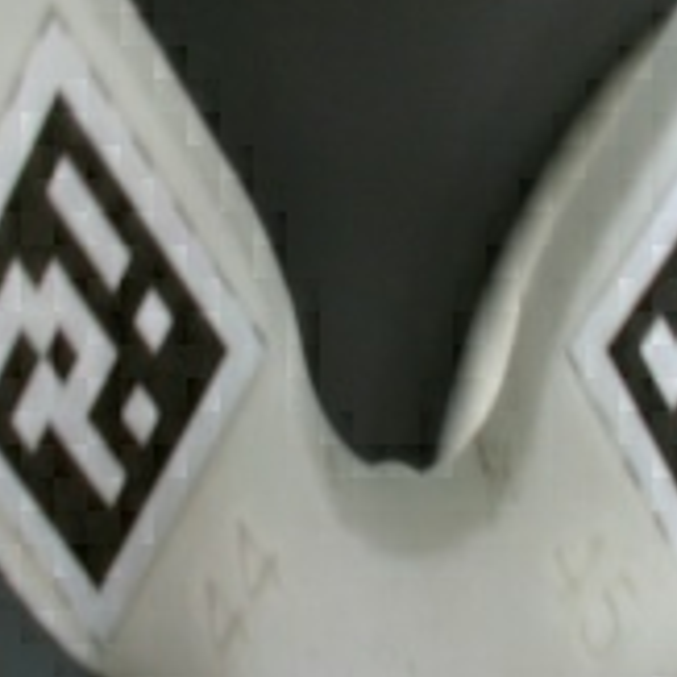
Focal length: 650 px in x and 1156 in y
What distance is the spot at [201, 101] from the camera at (mm)? Reply in plain English. That's 155 mm.
From where this photo was taken, how far away is the spot at [288, 263] (mm)? Reply in plain English. I'd say 162 mm.
What is the distance between the camera and the spot at [434, 76] (mm)? Reply in plain English. 157 mm, roughly.
Please tell me the depth of the spot at [384, 263] as seen from the camera. (Unit: mm) Reply in plain English. Maybe 163 mm.
Estimate the distance between the camera and the spot at [226, 101]. (Unit: mm) Reply in plain English. About 155 mm from the camera.
The spot at [421, 147] — depth (mm)? Reply in plain English. It's roughly 159 mm from the lens.
what is distance of the spot at [14, 620] to the camera
(Unit: mm) Reply in plain English. Depth: 175 mm.
